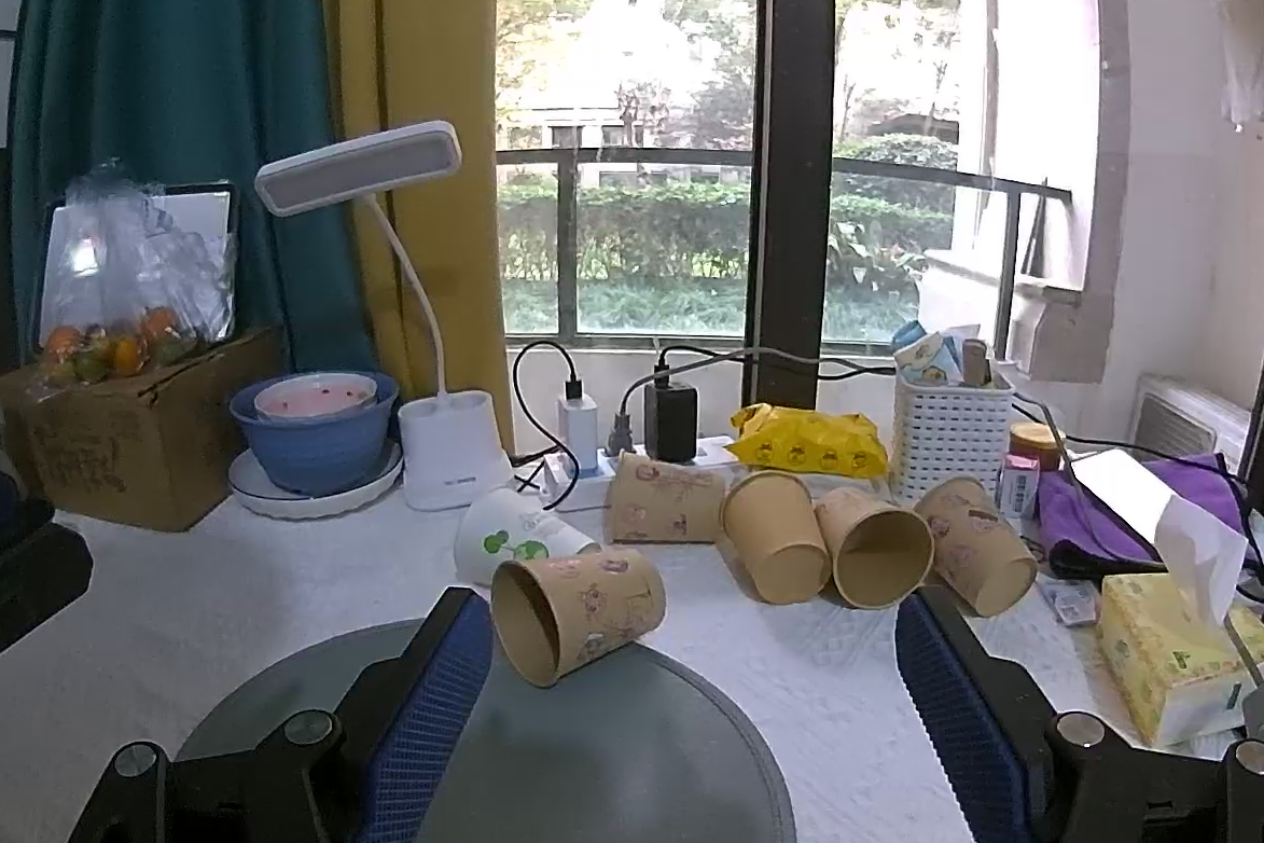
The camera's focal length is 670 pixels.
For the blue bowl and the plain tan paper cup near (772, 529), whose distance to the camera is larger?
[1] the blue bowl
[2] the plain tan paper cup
[1] the blue bowl
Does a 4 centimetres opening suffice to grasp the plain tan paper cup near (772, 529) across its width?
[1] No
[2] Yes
[1] No
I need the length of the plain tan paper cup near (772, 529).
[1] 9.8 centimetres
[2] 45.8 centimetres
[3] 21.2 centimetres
[1] 9.8 centimetres
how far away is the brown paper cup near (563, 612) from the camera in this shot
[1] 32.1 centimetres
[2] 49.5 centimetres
[1] 32.1 centimetres
